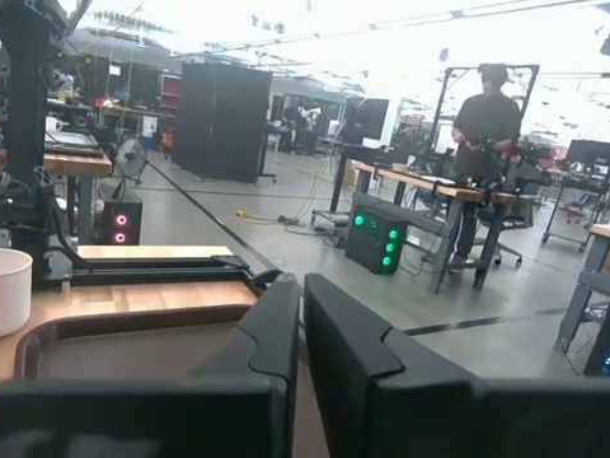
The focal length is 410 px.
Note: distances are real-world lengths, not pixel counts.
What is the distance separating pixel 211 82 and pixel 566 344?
4.556 meters

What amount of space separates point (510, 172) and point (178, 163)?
3954mm

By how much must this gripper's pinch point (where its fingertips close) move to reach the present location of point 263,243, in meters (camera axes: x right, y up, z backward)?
(-0.388, -0.115, -3.688)

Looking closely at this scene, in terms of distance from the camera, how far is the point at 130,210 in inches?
100.29

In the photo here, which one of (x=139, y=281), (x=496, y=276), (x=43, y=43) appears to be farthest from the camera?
(x=496, y=276)

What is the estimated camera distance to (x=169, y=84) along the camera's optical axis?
17.164 feet

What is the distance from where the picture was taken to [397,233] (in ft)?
11.732

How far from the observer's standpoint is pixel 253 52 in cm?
565.5

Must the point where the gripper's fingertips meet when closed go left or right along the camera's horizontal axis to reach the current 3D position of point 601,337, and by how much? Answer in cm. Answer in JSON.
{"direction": "right", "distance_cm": 173.3}

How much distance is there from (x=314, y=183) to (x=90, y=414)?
5645 millimetres

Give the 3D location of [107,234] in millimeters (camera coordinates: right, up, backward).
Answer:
(-1258, -36, -2520)

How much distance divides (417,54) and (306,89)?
4.920 feet

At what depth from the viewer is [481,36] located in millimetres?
5371

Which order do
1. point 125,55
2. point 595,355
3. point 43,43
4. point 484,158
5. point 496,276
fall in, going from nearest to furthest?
point 43,43 → point 595,355 → point 484,158 → point 496,276 → point 125,55

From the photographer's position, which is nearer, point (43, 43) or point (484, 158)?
point (43, 43)

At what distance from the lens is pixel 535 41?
533.0 centimetres

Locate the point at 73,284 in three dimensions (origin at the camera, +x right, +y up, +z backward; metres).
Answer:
(-0.373, -0.089, -0.630)

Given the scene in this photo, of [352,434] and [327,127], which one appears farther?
[327,127]

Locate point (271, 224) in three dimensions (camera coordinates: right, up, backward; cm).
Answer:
(-37.3, 4.9, -445.9)

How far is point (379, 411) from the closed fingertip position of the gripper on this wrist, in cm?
5.6

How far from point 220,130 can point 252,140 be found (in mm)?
447

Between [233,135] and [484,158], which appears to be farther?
[233,135]

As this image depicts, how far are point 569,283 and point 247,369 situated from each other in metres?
5.201

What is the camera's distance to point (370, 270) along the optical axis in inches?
144.01

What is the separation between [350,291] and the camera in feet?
10.233

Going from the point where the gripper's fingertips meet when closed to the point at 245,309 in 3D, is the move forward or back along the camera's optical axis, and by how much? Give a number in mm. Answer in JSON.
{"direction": "forward", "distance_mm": 535}

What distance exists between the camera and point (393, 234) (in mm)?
3556
